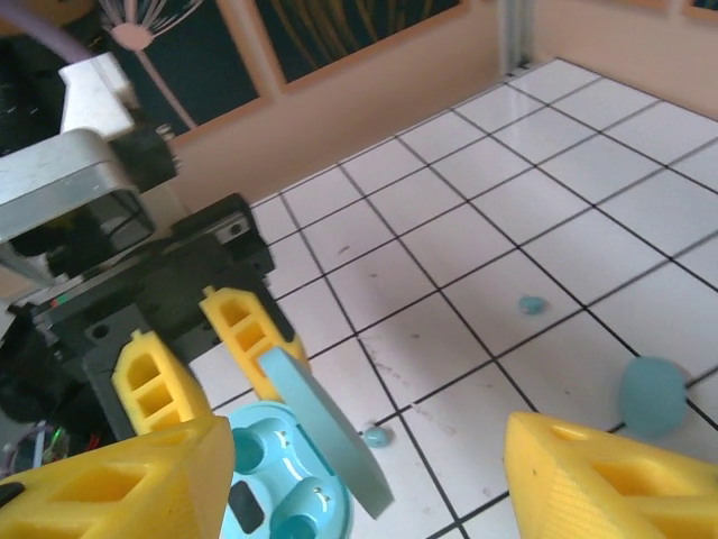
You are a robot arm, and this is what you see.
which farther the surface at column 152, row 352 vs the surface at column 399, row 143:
The surface at column 399, row 143
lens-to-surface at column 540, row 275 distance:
45.1 cm
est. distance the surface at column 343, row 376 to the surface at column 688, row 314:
31.4 cm
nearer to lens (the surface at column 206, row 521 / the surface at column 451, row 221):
The surface at column 206, row 521
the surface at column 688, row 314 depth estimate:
38.3 cm
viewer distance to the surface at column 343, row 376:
43.6 cm
